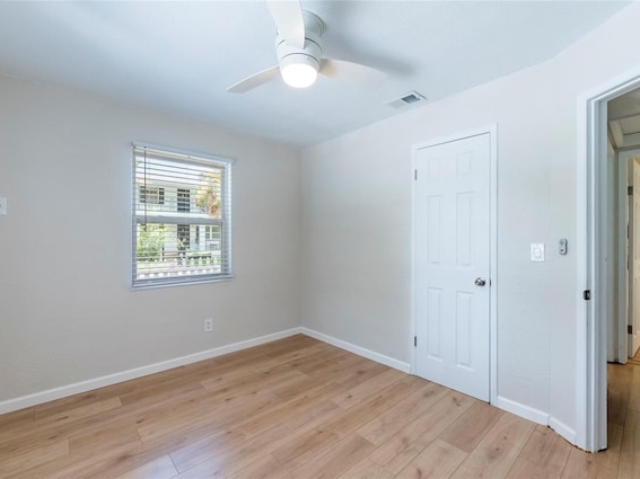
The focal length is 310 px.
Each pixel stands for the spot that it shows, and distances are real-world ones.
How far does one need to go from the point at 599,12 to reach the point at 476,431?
2469 millimetres

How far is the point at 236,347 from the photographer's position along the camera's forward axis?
3.44 meters

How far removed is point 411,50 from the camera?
1.90 metres

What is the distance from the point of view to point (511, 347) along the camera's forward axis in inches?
86.4

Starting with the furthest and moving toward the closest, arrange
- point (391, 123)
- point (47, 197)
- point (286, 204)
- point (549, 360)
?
point (286, 204), point (391, 123), point (47, 197), point (549, 360)

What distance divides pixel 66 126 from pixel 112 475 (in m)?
2.45

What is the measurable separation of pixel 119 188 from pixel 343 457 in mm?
2679

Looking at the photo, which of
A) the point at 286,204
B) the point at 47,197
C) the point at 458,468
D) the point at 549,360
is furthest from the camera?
the point at 286,204

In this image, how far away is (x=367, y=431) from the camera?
78.9 inches

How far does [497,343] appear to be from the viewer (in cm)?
227

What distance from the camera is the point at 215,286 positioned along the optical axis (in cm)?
331

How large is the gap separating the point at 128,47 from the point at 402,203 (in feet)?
7.63

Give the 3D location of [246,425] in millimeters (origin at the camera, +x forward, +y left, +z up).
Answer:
(2095, 487, -1243)

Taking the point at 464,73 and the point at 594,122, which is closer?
the point at 594,122

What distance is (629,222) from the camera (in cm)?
306

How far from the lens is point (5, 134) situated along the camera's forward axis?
2.27m

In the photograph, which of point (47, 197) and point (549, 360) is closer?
point (549, 360)

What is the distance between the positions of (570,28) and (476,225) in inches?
50.3

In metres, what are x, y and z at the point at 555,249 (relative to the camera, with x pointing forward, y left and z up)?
(1.95, -1.51, -0.06)

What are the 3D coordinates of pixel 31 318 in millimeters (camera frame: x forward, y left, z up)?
(2363, 2136, -585)

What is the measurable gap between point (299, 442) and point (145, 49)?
8.46ft

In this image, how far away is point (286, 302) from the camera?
3.92 m

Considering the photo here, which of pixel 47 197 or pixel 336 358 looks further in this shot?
pixel 336 358
